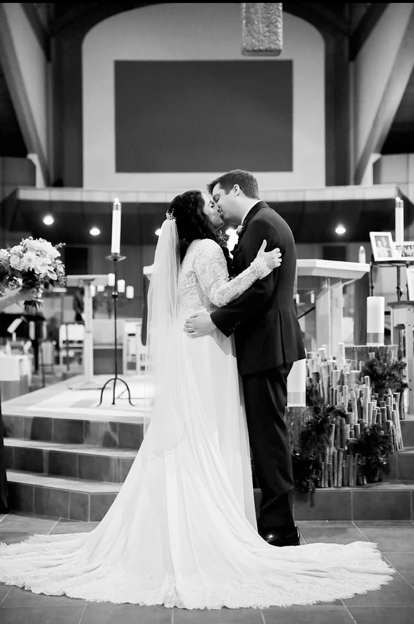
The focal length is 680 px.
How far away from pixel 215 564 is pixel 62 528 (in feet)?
4.00

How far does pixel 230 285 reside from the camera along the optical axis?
2.84 metres

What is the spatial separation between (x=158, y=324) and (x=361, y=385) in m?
1.42

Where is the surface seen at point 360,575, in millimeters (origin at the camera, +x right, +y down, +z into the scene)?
(607, 1040, 2688)

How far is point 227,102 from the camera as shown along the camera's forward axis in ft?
47.2

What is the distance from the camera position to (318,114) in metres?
14.5

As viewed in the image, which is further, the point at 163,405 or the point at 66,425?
the point at 66,425

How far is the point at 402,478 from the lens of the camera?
3859 millimetres

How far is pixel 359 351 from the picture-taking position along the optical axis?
4.07 m

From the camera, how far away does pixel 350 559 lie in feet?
9.29

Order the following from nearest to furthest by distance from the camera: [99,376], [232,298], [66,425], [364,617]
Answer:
[364,617], [232,298], [66,425], [99,376]

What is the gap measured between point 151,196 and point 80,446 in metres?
9.32

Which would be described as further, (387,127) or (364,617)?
(387,127)

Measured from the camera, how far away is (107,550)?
279cm

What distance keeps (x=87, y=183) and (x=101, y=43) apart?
302 cm

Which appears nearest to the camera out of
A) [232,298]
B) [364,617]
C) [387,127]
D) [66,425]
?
[364,617]

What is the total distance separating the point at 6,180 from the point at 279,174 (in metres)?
5.98

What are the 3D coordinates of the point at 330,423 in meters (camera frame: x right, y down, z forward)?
(0.66, 0.60, 3.65)

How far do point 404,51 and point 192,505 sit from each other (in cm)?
1069

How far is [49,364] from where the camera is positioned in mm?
14789

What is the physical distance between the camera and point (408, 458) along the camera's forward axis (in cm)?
388

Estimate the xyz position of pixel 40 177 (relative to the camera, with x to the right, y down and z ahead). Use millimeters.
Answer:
(-3486, -2807, 14250)

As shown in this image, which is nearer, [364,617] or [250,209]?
[364,617]
